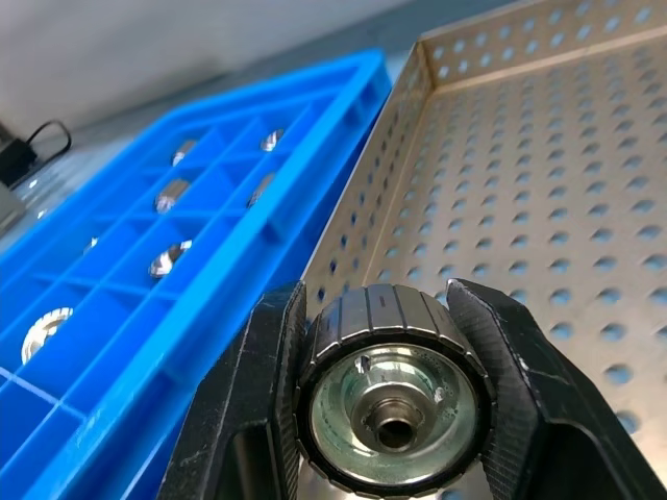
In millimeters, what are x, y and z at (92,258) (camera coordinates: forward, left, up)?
(266, 155, -4)

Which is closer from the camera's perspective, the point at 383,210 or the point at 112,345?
the point at 112,345

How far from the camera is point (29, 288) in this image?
281 mm

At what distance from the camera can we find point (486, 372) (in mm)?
71

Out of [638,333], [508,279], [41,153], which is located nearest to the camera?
[638,333]

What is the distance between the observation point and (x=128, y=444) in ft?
0.390

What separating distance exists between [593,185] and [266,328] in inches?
6.72

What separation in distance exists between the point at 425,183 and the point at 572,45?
143mm

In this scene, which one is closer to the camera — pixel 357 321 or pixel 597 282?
pixel 357 321

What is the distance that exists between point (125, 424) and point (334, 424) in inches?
2.96

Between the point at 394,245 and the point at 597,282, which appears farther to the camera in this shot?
the point at 394,245

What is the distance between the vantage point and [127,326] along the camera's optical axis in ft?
0.588

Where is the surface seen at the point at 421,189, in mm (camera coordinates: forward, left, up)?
(229, -51, 35)

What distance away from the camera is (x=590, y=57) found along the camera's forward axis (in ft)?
0.815

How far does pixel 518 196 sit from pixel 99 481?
0.198 meters

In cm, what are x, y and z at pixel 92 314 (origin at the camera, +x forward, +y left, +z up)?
(21.3, 12.4, -3.3)

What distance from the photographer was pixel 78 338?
0.205 metres

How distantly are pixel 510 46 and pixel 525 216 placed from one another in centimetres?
15.8

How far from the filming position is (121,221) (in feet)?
0.927

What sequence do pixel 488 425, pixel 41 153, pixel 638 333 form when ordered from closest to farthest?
pixel 488 425
pixel 638 333
pixel 41 153

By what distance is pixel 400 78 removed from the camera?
0.261 metres

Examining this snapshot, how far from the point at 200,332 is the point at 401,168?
16.1cm

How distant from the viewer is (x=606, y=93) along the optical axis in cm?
21.9
